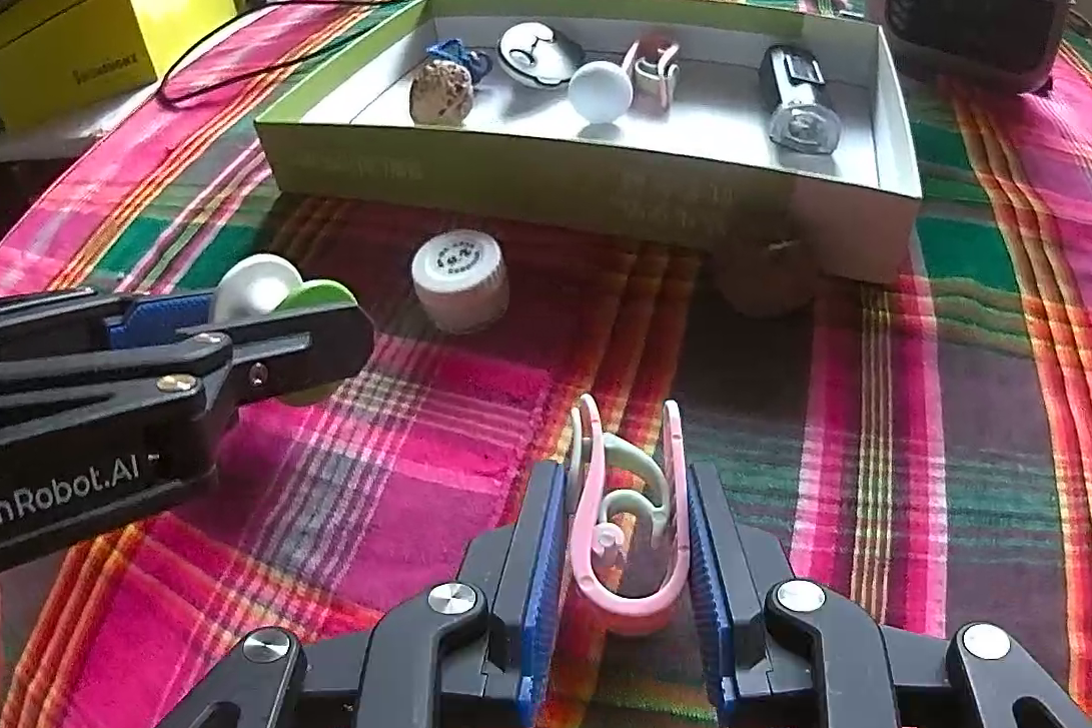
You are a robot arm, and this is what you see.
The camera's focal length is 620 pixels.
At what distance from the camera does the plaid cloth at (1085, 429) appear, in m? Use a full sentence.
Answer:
The depth of the plaid cloth at (1085, 429) is 0.143 m.
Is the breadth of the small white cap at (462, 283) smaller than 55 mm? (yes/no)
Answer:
Yes
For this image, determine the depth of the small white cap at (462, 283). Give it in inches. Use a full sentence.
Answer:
Seen from the camera, the small white cap at (462, 283) lies at a depth of 6.5 in.
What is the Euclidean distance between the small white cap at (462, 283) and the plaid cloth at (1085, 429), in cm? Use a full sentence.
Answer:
A straight line from the small white cap at (462, 283) to the plaid cloth at (1085, 429) would be 18.8 cm long.
